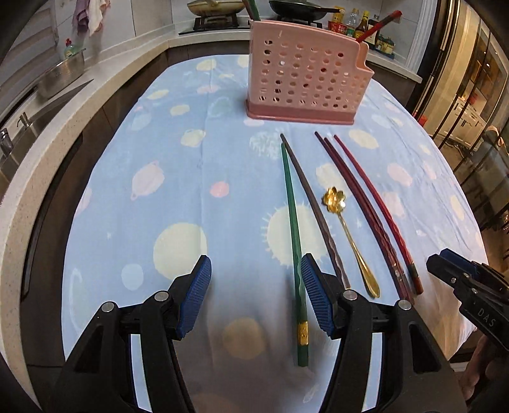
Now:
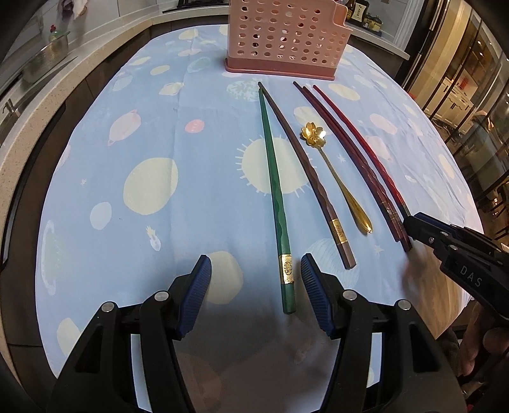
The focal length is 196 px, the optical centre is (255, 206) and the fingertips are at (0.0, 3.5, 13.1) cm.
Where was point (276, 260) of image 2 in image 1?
[295, 326]
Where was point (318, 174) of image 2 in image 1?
[336, 243]
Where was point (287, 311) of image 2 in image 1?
[301, 365]
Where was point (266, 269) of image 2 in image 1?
[285, 333]
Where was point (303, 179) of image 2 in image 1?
[322, 249]
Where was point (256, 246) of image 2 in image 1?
[277, 313]
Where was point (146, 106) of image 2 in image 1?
[168, 156]
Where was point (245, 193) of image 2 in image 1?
[270, 266]
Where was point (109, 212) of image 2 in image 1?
[141, 275]
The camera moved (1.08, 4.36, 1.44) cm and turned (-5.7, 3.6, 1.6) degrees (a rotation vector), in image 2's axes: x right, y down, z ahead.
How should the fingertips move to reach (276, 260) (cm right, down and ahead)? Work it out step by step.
Same point in image 1: (295, 326)
Lens distortion: too large to triangulate
Depth by eye: about 12.8 cm
Right of the camera = (x - centre x) * depth / focal length = (276 - 255) * 12.8 / 196 = 1.4 cm
Down from the camera = (y - centre y) * depth / focal length = (260 - 206) * 12.8 / 196 = 3.5 cm
Offset = (right, down, depth) - fingertips = (1.4, 3.5, 12.8) - (0.0, 3.5, 13.1) = (1.4, 0.0, -0.3) cm
Between the fingers? yes
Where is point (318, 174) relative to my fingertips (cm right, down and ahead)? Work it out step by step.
Same point in image 1: (336, 243)
Lens distortion: too large to triangulate
Depth by eye: about 16.5 cm
Right of the camera: about 5.6 cm
Down from the camera: about -2.8 cm
Offset = (right, down, depth) - fingertips = (5.6, -2.8, 16.5) - (0.0, 3.5, 13.1) = (5.6, -6.3, 3.4) cm
Between the fingers? no
